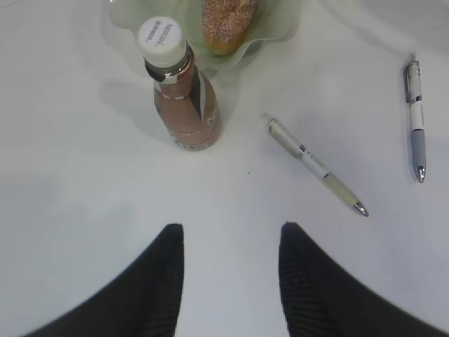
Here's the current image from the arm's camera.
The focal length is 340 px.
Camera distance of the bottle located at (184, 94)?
Close to 279 millimeters.
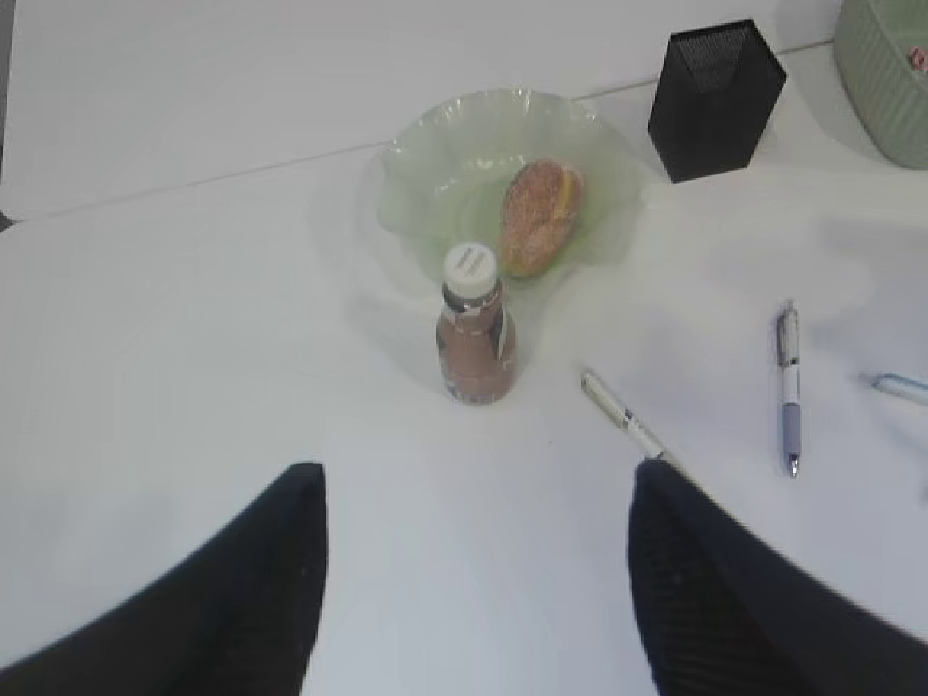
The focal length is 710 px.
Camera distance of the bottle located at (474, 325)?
Close to 455 millimeters.
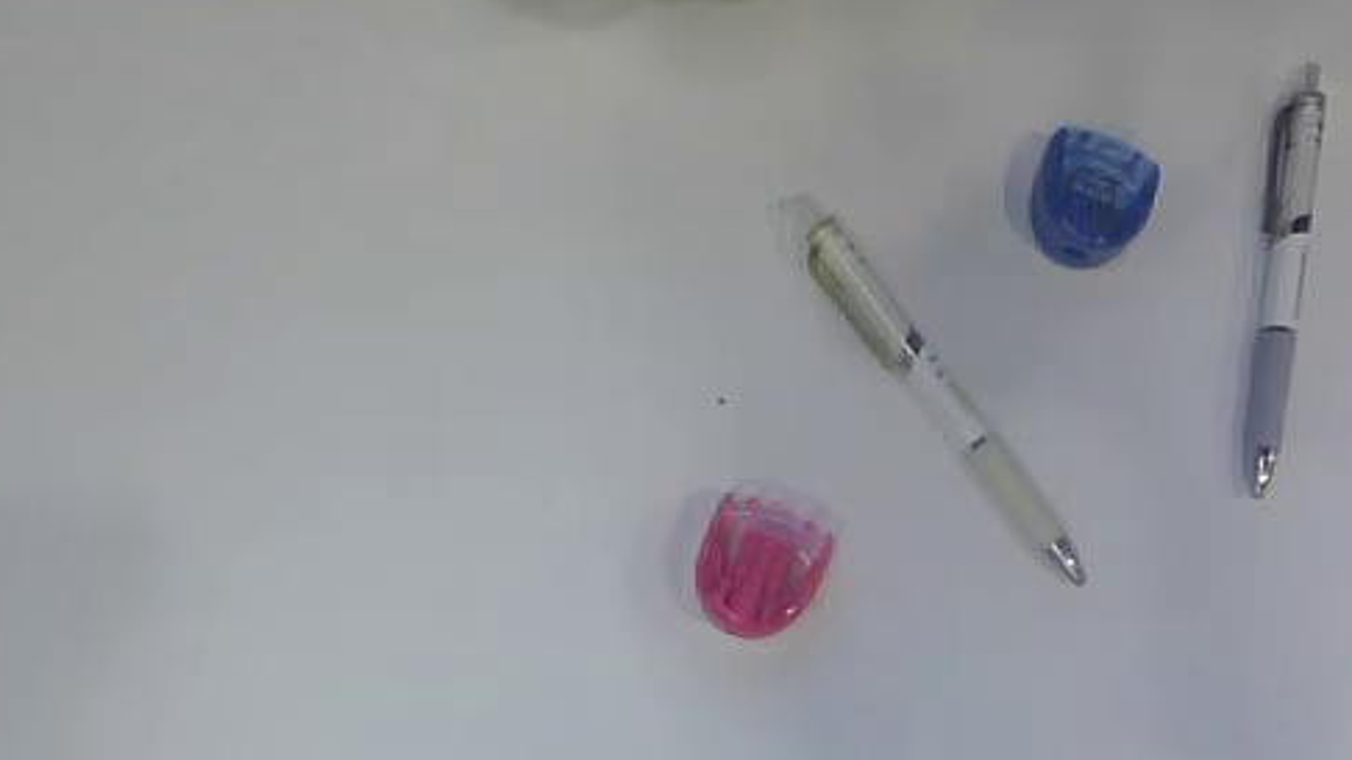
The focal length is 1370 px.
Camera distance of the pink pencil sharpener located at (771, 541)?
Close to 403 millimeters.
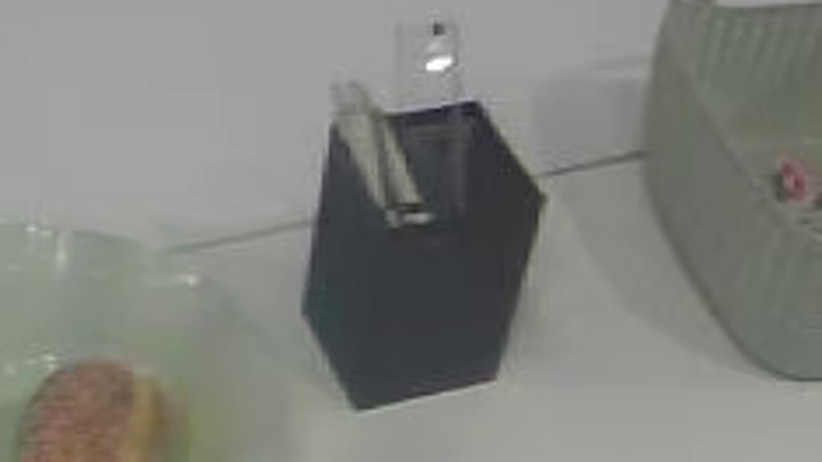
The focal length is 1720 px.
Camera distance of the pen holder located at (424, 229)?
Close to 705 millimeters.
